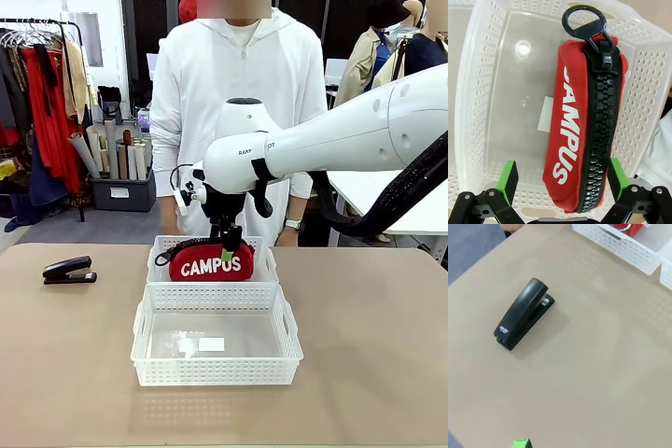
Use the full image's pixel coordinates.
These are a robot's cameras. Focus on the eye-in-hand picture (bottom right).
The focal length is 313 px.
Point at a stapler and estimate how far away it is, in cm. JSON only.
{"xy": [523, 312], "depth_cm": 48.1}
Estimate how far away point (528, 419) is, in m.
0.461
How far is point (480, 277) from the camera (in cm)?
57.0
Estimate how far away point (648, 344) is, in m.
0.511
